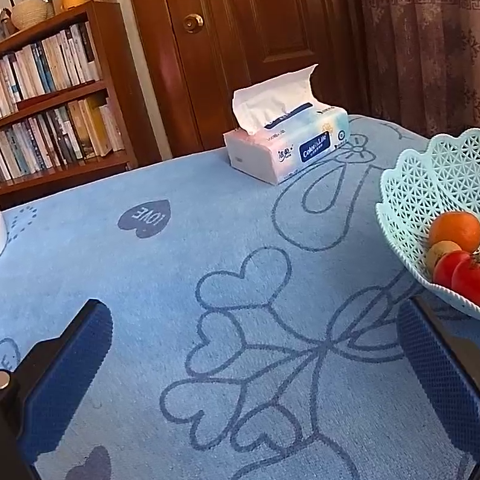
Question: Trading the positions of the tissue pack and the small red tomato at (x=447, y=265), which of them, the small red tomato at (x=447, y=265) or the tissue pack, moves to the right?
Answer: The tissue pack

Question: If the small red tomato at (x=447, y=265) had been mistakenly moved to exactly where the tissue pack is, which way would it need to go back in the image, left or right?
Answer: Right

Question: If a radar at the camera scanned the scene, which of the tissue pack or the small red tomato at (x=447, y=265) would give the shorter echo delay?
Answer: The small red tomato

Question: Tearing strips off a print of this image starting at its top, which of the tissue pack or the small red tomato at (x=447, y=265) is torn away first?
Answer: The tissue pack

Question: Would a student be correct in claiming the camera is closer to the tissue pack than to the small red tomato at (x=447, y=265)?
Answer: No

